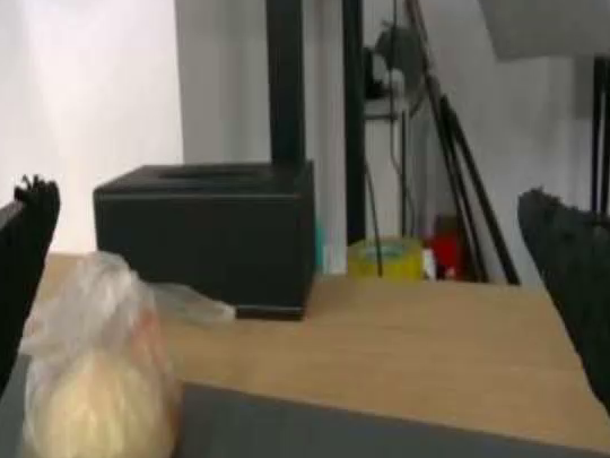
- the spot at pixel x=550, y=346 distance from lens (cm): 44.7
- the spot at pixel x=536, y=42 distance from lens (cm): 164.4
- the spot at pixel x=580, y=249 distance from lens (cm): 11.2
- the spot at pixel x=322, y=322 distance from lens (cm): 49.8
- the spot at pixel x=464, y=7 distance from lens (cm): 262.5
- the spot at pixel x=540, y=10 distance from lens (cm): 156.4
